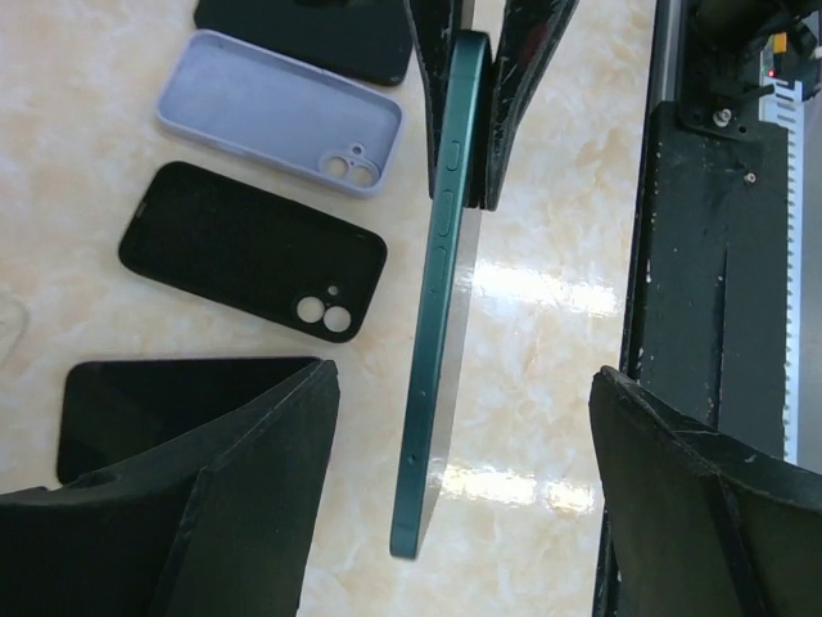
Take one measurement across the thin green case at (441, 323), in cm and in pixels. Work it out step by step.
Real size ≈ 14.0 cm
Edges: (411, 559), (480, 32)
Apparent size = sqrt((480 - 411)^2 + (559 - 32)^2) = 531 px
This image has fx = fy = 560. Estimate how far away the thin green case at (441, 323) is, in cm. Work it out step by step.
Distance from the camera = focal length * real size / apparent size = 560 * 14.0 / 531 = 14.8 cm
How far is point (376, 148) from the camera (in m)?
0.38
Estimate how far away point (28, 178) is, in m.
0.34
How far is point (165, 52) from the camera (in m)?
0.37
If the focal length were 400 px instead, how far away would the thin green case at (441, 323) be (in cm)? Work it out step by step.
Distance from the camera = focal length * real size / apparent size = 400 * 14.0 / 531 = 10.5 cm
